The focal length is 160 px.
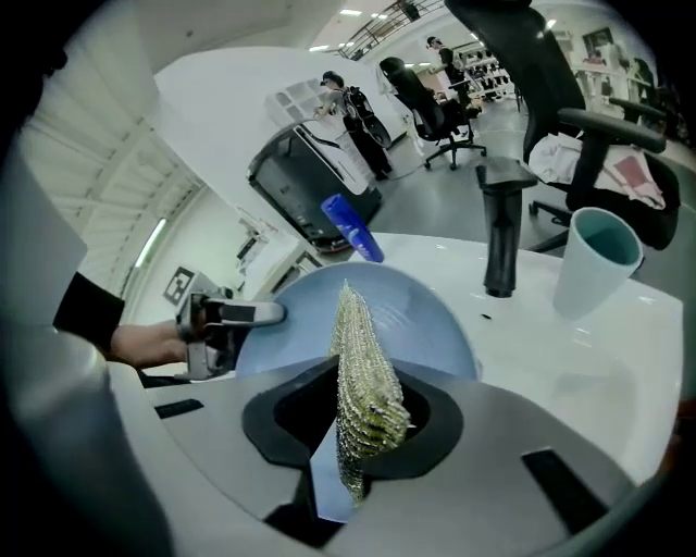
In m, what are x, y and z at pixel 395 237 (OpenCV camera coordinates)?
(0.094, -0.095, 0.389)

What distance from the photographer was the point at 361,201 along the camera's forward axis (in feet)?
4.532

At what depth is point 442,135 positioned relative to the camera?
110.5 cm

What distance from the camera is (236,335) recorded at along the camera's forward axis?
18.9 cm

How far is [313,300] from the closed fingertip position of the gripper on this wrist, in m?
0.104

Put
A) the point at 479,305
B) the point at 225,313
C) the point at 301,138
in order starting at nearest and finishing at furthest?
the point at 225,313, the point at 479,305, the point at 301,138

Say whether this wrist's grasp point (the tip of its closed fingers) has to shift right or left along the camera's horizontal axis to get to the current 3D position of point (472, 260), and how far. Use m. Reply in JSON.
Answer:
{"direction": "right", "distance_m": 0.204}

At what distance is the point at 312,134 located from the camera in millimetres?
995

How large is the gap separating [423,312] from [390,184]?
193.8 cm

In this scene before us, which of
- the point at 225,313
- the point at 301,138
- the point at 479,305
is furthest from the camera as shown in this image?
the point at 301,138

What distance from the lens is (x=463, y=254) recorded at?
262 millimetres

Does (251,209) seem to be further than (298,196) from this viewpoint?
Yes

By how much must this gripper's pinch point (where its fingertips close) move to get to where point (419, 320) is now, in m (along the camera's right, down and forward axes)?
(0.067, -0.011, 0.044)

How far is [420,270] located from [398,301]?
177mm

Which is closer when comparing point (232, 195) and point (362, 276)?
point (362, 276)

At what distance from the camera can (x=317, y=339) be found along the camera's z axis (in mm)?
194

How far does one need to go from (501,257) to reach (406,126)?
14.135 feet

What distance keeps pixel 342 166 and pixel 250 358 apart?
1.439 meters

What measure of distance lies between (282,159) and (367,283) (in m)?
1.208

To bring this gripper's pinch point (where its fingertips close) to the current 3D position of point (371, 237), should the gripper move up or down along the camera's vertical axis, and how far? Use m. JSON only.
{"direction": "up", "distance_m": 0.134}

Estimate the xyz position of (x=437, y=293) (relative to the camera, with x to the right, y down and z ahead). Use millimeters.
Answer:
(140, 29, 268)

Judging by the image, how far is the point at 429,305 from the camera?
0.494ft

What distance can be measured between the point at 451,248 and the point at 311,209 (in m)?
1.166

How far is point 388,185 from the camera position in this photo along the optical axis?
1.734 metres

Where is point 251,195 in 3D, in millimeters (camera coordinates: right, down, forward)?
(-949, -734, 1245)

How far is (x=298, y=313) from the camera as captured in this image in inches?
7.74

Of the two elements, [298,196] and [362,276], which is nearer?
[362,276]
